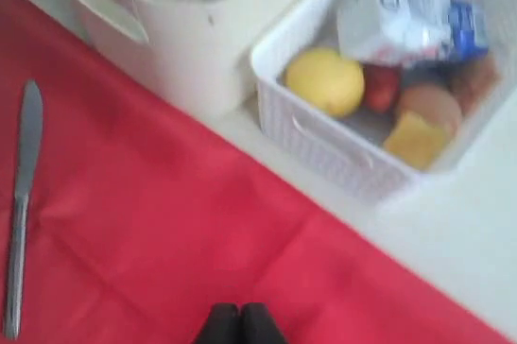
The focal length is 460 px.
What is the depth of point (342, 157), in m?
0.31
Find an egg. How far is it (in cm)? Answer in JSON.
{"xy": [430, 101], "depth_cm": 33.7}
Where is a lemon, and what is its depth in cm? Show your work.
Location: (327, 79)
Edges: (291, 61), (361, 98)
Size in pixels = sqrt((361 - 291)^2 + (98 - 61)^2) = 79 px
Real size: about 5.7 cm
Depth = focal length * real size / size in pixels = 460 * 5.7 / 79 = 33.2 cm
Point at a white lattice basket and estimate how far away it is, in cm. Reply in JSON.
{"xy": [344, 151], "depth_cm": 29.9}
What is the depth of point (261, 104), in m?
0.33
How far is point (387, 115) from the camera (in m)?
0.37
